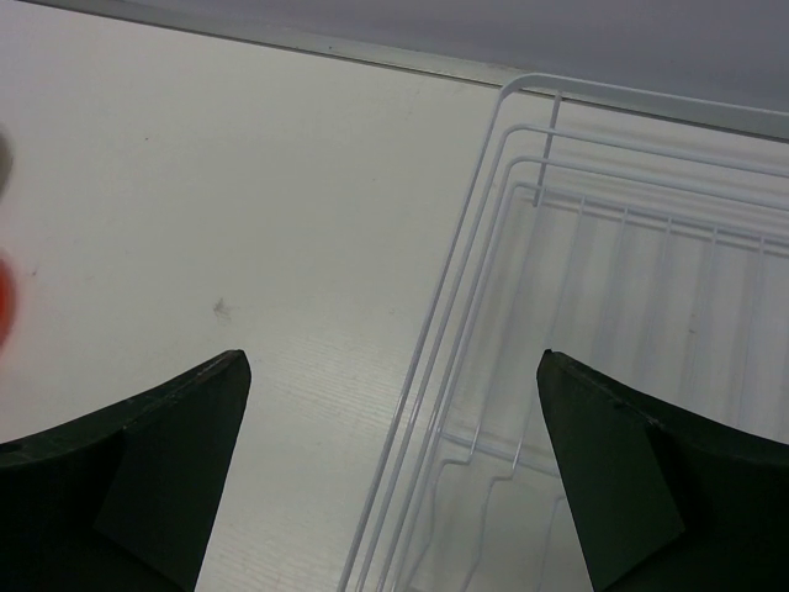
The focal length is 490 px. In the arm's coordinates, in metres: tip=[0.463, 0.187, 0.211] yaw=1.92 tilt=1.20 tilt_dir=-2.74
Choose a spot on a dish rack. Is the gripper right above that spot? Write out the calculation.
Dish rack: at (620, 241)
Going straight down, the gripper lands at: (436, 421)
Error right in the picture ≈ 0.140 m
Error up in the picture ≈ 0.128 m
Picture right, in the arm's axes = (cos(yaw), sin(yaw)) = (cos(1.92), sin(1.92)) = (-0.342, 0.940)
Picture up, in the arm's axes = (-sin(yaw), cos(yaw)) = (-0.940, -0.342)
Move = error right × picture right + error up × picture up = 0.140 × (-0.342, 0.940) + 0.128 × (-0.940, -0.342) = (-0.168, 0.088) m
Target = tip + move = (0.463, 0.187) + (-0.168, 0.088) = (0.295, 0.275) m
Distance to move = √((-0.168)² + 0.088²) = 0.190 m
Lined up (within 0.02 m)? 0.190 ≥ 0.02, so no
